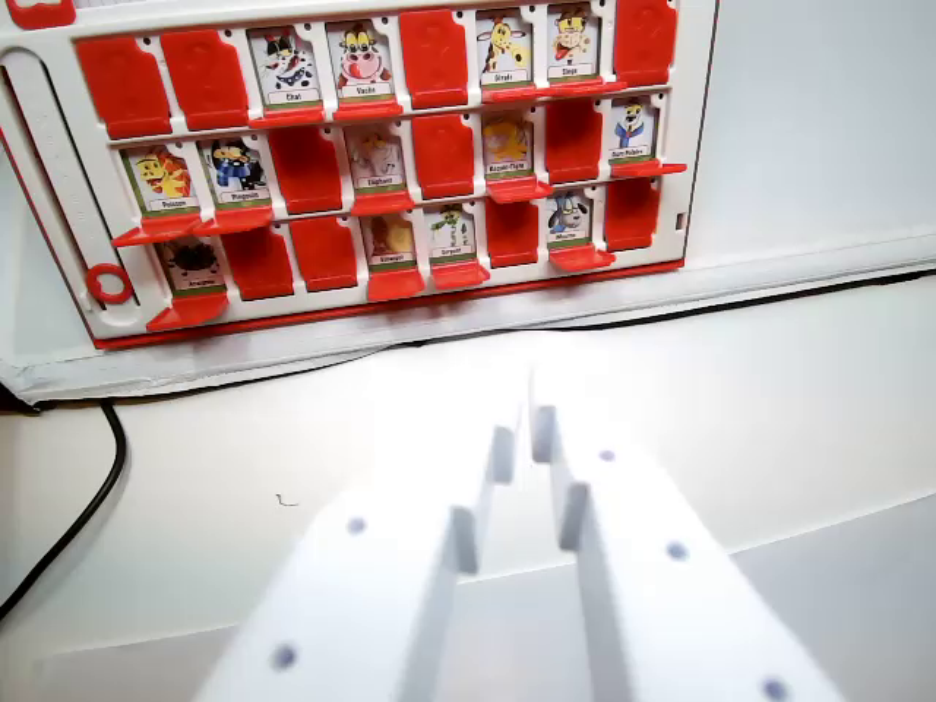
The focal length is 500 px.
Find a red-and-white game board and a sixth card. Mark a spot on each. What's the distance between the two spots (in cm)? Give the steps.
Red-and-white game board: at (43, 132), depth ~ 20.7 cm
Sixth card: at (503, 48), depth ~ 22.5 cm
Difference across the image ~ 19.6 cm
Depth difference = 22.5 - 20.7 = 1.8 cm
Distance = sqrt(difference across the image**2 + depth difference**2) = sqrt(19.6**2 + 1.8**2) = 19.7 cm
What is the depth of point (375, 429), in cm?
26.9
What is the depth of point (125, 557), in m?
0.241
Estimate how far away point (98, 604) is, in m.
0.233
